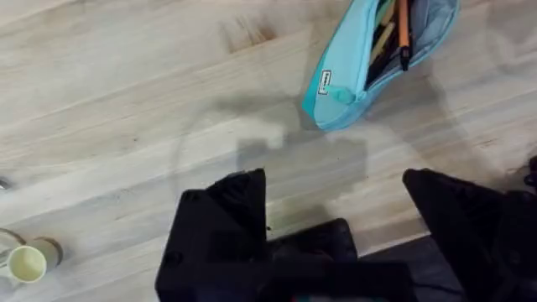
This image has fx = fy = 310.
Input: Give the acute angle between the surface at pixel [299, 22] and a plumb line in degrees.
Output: Approx. 90°.
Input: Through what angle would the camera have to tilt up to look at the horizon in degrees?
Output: Approx. 84°.
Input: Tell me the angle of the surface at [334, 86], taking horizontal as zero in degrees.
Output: Approx. 61°.
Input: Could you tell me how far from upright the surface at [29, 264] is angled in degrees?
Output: Approx. 82°.
